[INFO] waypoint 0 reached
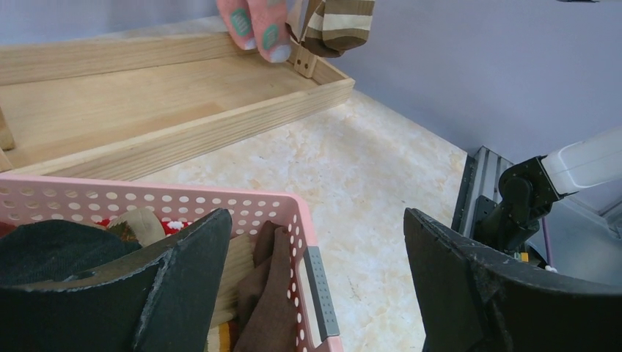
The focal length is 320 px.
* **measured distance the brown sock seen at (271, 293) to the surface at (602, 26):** 0.724m
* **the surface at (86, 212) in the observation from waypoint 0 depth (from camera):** 0.282m
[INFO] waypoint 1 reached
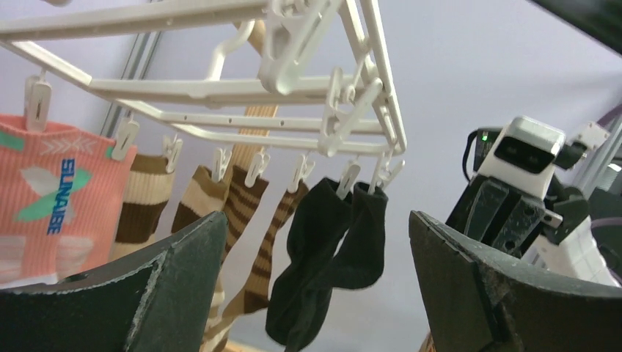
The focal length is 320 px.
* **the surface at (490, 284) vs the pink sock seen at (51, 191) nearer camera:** The surface at (490, 284)
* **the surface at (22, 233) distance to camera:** 0.328m
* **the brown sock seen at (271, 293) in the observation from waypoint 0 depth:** 0.273m
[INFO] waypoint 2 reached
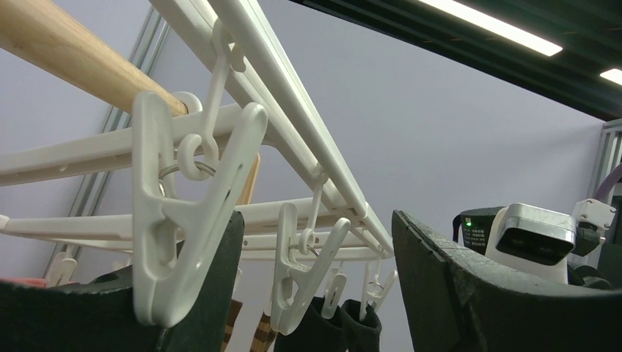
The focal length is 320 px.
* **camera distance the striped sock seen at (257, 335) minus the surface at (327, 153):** 0.237m
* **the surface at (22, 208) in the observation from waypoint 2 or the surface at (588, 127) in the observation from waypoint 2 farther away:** The surface at (588, 127) in the observation from waypoint 2
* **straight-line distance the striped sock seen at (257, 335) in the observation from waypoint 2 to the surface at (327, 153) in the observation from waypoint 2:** 0.312m
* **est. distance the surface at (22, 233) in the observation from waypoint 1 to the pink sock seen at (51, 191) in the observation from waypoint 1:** 0.051m
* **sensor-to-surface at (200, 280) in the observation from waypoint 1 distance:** 0.115m
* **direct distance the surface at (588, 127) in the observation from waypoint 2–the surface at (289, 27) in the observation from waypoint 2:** 0.714m
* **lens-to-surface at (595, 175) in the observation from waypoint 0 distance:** 0.372m
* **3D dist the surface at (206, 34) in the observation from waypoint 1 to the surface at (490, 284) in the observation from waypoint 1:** 0.668m
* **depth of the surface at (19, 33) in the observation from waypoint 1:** 0.252m
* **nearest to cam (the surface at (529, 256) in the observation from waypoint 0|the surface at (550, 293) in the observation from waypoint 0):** The surface at (550, 293) in the observation from waypoint 0
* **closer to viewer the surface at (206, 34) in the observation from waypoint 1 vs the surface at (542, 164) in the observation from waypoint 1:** The surface at (542, 164) in the observation from waypoint 1
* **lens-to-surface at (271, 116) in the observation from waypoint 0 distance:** 0.515m
